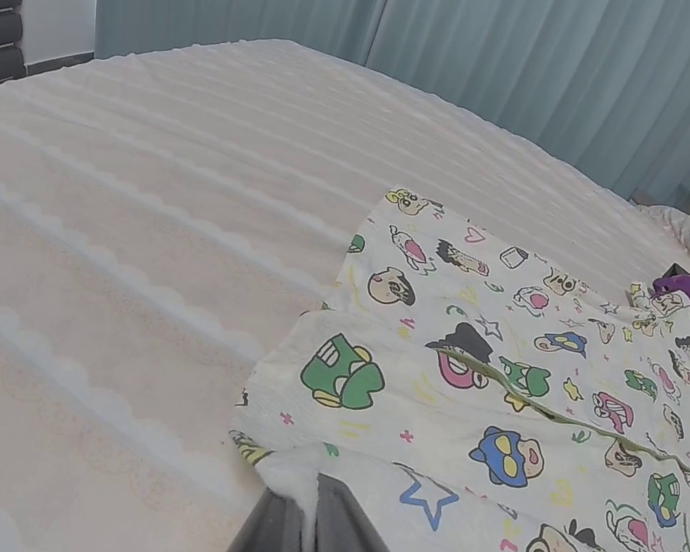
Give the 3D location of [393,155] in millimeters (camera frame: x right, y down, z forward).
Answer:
(74, -181, 540)

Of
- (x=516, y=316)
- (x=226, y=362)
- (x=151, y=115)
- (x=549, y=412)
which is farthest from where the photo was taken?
(x=151, y=115)

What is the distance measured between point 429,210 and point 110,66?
1.981ft

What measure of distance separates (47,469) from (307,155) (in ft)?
1.341

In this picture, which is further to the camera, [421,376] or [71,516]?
[421,376]

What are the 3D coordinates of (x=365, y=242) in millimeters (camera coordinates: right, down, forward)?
(18, -29, 323)

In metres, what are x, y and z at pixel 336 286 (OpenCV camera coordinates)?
(-0.006, 0.008, 0.266)

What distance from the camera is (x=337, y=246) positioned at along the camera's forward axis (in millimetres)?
312

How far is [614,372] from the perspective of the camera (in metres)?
0.312

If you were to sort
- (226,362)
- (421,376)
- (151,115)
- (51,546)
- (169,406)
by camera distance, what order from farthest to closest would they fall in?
(151,115) > (421,376) > (226,362) > (169,406) > (51,546)

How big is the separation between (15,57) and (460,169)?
2.103 metres

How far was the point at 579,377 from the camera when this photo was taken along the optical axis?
285 millimetres

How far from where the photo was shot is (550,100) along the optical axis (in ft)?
4.348

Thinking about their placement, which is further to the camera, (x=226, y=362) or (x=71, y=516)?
(x=226, y=362)

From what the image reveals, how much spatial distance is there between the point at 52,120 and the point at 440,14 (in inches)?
57.08

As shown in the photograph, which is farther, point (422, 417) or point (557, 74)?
point (557, 74)

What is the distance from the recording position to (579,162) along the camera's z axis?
1431 mm

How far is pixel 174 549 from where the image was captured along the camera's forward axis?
0.113m

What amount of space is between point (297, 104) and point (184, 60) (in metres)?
0.299

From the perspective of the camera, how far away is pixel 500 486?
18.7cm

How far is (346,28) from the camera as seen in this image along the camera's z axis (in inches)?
53.47

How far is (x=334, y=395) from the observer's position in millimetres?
194

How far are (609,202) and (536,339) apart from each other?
935mm
